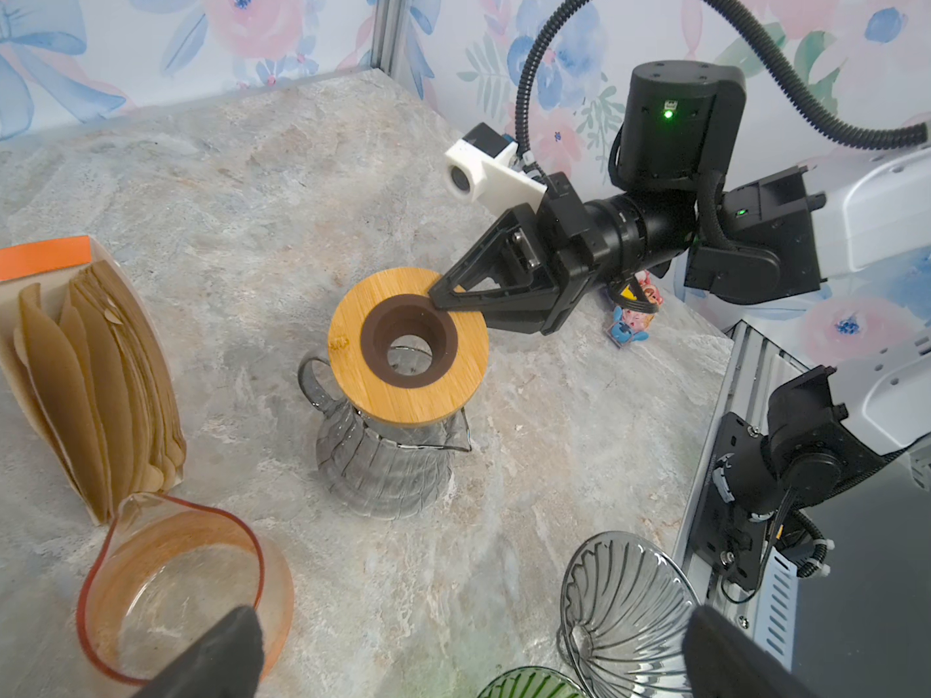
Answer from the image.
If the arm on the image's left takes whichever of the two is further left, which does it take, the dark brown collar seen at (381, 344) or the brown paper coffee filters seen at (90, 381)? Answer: The brown paper coffee filters
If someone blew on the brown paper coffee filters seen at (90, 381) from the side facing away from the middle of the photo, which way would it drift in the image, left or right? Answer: Right
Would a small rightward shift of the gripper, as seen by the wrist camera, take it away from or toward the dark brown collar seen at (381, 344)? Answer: Away from
